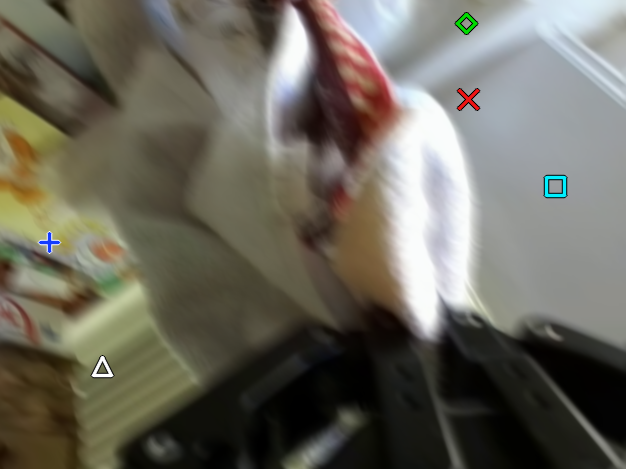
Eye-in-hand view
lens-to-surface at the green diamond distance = 40 cm
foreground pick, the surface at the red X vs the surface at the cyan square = the surface at the cyan square
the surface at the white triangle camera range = 56 cm
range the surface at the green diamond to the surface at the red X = 7 cm
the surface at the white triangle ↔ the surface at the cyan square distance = 51 cm
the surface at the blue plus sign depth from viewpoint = 42 cm
